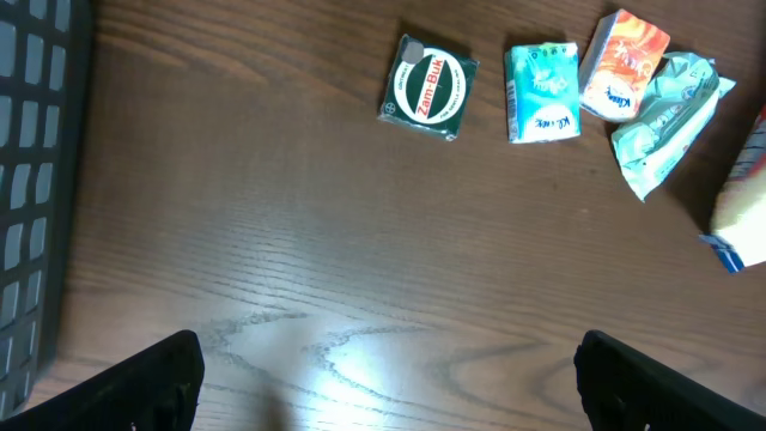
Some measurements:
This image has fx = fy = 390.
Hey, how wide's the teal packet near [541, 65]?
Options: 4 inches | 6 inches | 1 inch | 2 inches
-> 2 inches
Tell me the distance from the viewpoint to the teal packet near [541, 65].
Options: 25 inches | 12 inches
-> 12 inches
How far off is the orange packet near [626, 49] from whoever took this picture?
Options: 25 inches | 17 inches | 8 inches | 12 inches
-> 12 inches
